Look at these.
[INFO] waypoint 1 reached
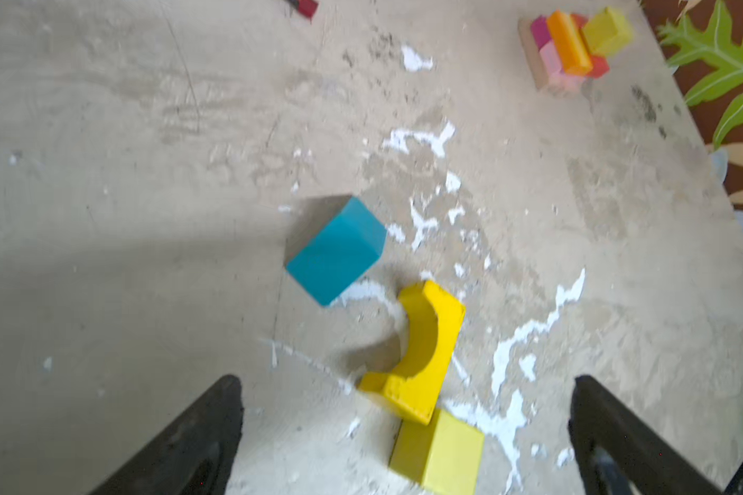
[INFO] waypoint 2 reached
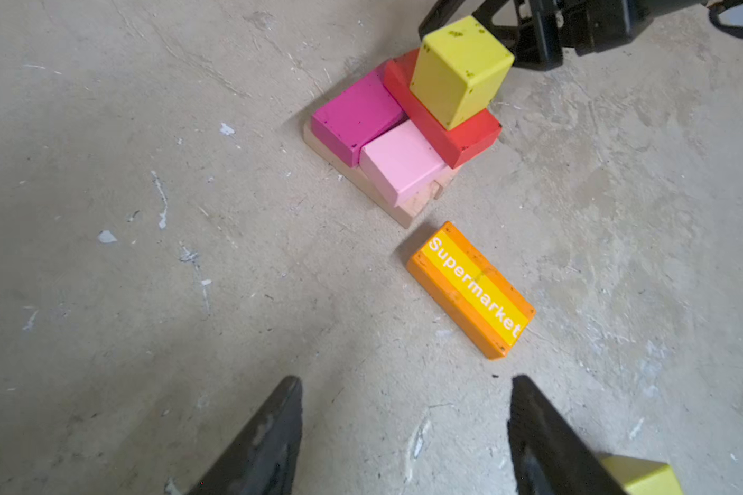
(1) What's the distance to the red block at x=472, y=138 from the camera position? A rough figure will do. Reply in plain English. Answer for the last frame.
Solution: The red block at x=472, y=138 appears at a camera distance of 169 mm.
